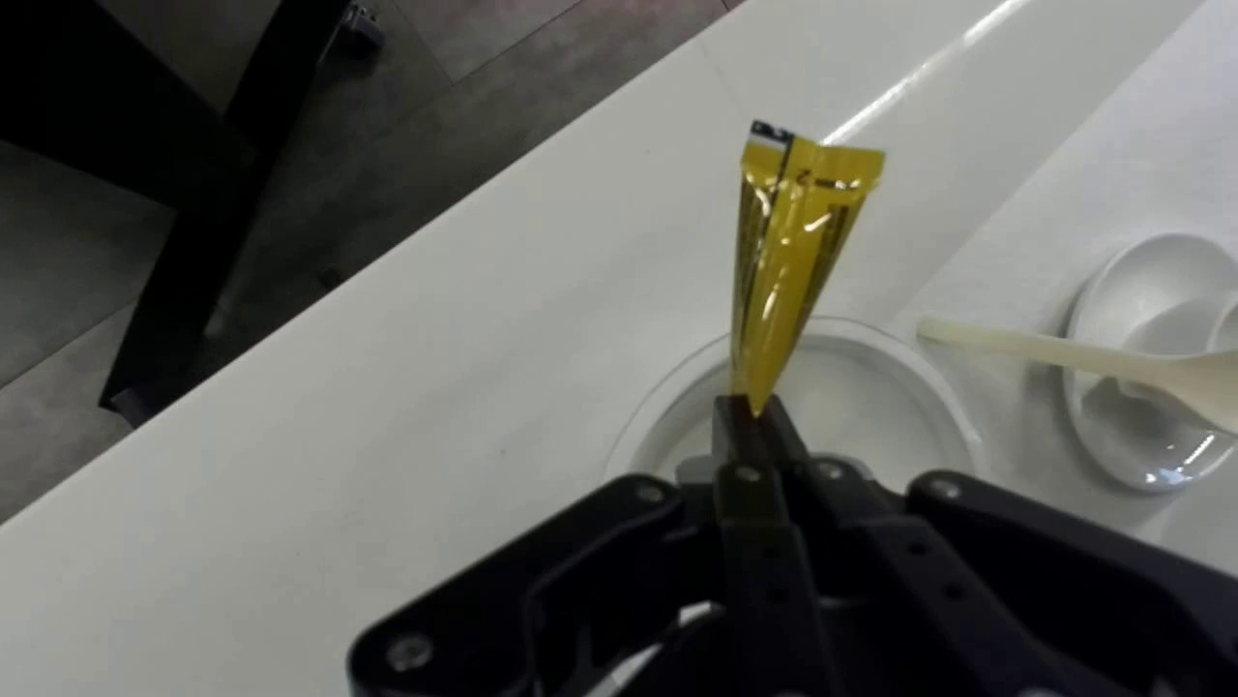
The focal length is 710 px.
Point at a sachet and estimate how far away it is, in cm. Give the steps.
Pixel: (799, 243)
Endpoints: (750, 409), (817, 144)
Apparent size = √((817 - 750)² + (409 - 144)²) = 273 px
True size ≈ 5.7 cm
Distance from the camera = focal length · true size / apparent size = 710 · 5.7 / 273 = 14.8 cm
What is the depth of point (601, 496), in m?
0.12
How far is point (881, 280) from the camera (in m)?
0.30
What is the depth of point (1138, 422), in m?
0.34
